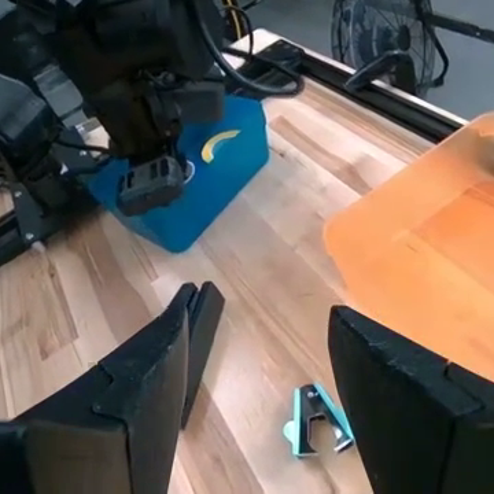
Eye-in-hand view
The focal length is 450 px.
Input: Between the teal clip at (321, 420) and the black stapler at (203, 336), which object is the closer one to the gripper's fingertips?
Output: The teal clip.
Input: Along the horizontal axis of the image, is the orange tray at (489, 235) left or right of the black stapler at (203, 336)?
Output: Right.
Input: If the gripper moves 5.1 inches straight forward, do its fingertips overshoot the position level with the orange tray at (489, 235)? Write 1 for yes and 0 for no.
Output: 0
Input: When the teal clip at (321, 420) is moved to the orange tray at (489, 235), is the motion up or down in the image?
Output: Up.
